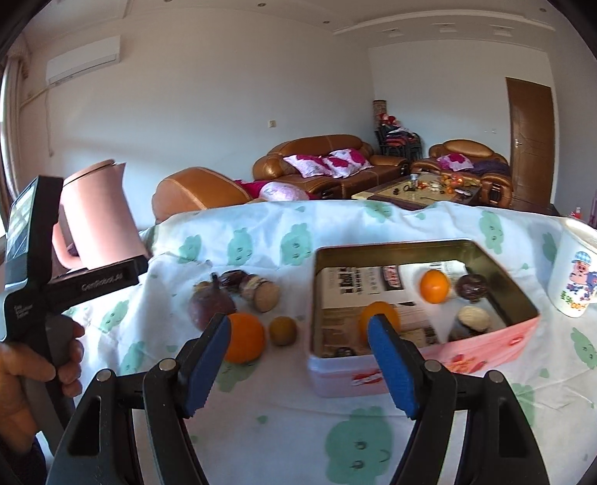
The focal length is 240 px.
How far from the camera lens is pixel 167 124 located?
1910 millimetres

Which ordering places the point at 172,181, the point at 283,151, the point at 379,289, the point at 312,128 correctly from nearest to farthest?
the point at 379,289, the point at 172,181, the point at 283,151, the point at 312,128

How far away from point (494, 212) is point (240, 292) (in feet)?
1.209

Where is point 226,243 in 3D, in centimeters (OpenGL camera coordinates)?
(-11.4, -0.1, -36.4)

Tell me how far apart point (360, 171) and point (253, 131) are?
1377mm

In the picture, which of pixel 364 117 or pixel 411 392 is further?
pixel 364 117

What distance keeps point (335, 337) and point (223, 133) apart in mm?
2643

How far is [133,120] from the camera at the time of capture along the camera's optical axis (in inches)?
65.20

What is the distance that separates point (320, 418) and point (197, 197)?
1218 mm

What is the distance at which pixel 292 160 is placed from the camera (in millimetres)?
2505

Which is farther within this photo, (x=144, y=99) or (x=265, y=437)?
(x=144, y=99)

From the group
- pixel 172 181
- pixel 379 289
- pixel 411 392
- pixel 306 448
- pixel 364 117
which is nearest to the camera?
pixel 411 392

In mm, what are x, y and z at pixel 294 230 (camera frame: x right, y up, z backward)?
(-6, 17, -332)

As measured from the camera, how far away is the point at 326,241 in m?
0.315

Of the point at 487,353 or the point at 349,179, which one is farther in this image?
the point at 349,179

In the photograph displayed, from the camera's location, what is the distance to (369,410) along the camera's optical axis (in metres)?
0.132

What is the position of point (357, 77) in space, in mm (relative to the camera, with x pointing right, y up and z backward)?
(1068, 3015, -3478)

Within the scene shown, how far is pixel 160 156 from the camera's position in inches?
77.23

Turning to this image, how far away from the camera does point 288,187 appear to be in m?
1.463

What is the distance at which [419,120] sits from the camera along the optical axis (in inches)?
138.28

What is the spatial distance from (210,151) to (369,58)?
149.71 inches

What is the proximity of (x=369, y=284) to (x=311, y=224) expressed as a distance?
118 millimetres

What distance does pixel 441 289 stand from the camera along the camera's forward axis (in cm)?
20.2
